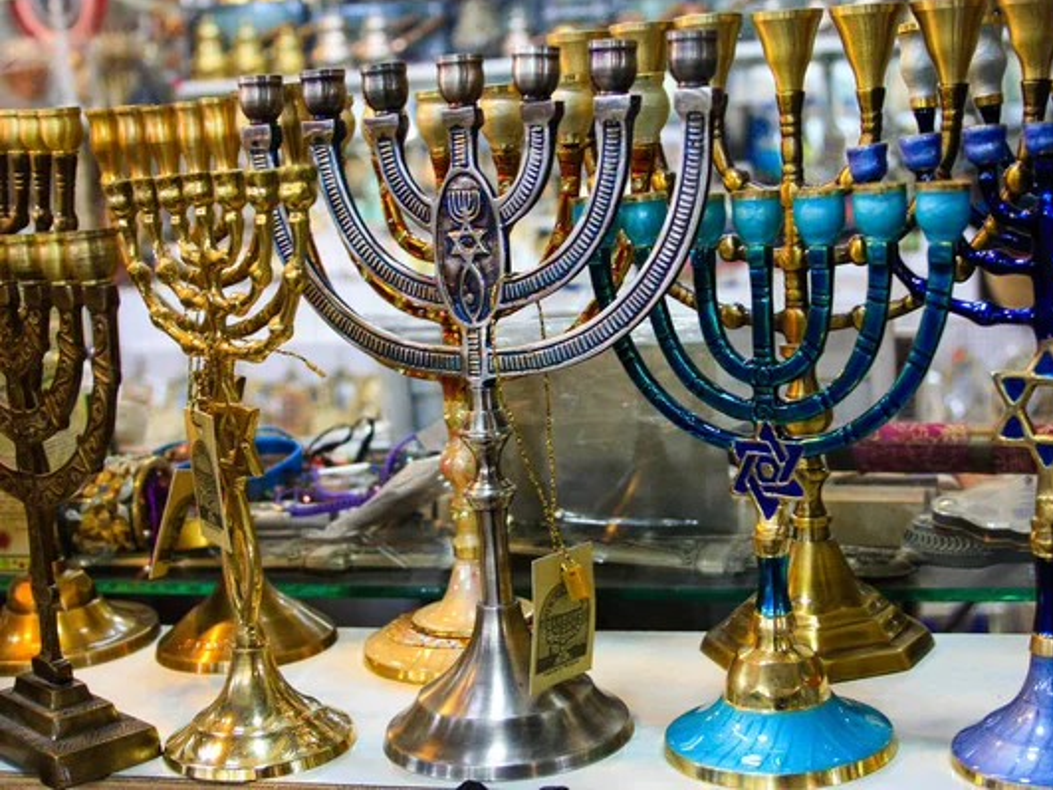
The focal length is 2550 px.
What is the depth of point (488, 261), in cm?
106.6
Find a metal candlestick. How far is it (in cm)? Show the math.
Position in the image: (474, 306)
Edges: (492, 777), (522, 50)
Size in pixels = √((522 - 492)² + (777 - 50)²) = 728 px
Physical size ≈ 30.5 cm
Depth = focal length · physical size / size in pixels = 2550 · 30.5 / 728 = 106.8 cm
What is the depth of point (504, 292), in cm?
106.9
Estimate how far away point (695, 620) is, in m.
1.264
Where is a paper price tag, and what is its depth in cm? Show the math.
Position in the image: (562, 622)
Edges: (552, 685), (572, 548)
Size in pixels = √((572 - 552)² + (685 - 548)²) = 138 px
Physical size ≈ 5.8 cm
Depth = focal length · physical size / size in pixels = 2550 · 5.8 / 138 = 107.2 cm
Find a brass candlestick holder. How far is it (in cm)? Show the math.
Position in the image: (221, 425)
Edges: (185, 104), (262, 777)
Size in pixels = √((262 - 185)² + (777 - 104)²) = 677 px
Physical size ≈ 28.9 cm
Depth = focal length · physical size / size in pixels = 2550 · 28.9 / 677 = 108.9 cm
